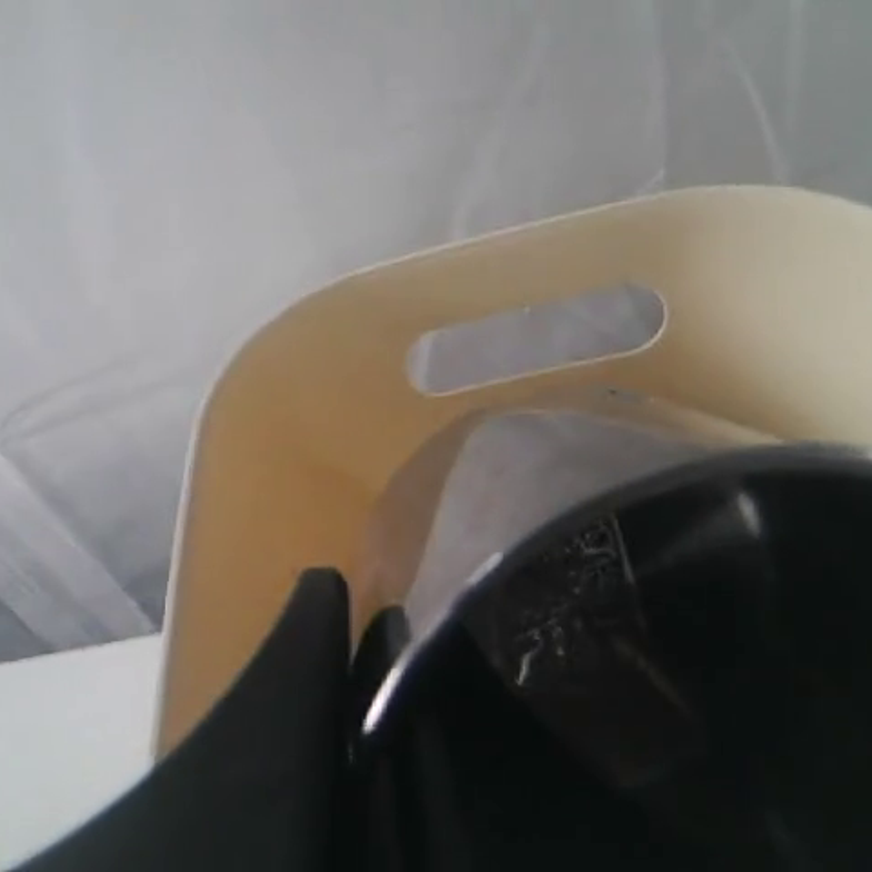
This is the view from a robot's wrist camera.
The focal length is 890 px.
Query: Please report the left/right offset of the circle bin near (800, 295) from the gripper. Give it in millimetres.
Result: Right 114 millimetres
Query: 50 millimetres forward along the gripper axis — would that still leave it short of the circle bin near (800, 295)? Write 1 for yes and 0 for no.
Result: 1
